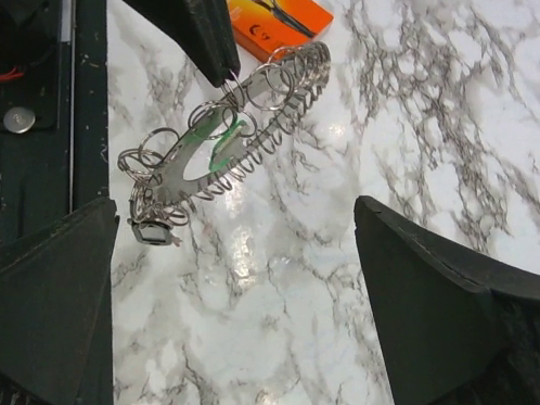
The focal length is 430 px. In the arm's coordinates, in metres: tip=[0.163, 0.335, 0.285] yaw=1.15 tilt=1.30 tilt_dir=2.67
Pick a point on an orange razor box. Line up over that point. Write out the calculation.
Orange razor box: at (272, 15)
Where the gripper would land: (198, 293)
Error right in the image ~ 0.074 m
Error up in the image ~ 0.309 m
Image right, in the arm's axes = (cos(yaw), sin(yaw)) = (cos(1.15), sin(1.15)) = (0.408, 0.913)
Image up, in the arm's axes = (-sin(yaw), cos(yaw)) = (-0.913, 0.408)
Move = error right * image right + error up * image up = 0.074 * (0.408, 0.913) + 0.309 * (-0.913, 0.408) = (-0.252, 0.194) m
Target = tip + move = (0.163, 0.335) + (-0.252, 0.194) = (-0.089, 0.529) m
Distance to move = sqrt((-0.252)**2 + 0.194**2) = 0.318 m
Lined up to begin with (within 0.02 m)? 0.318 >= 0.02, so no
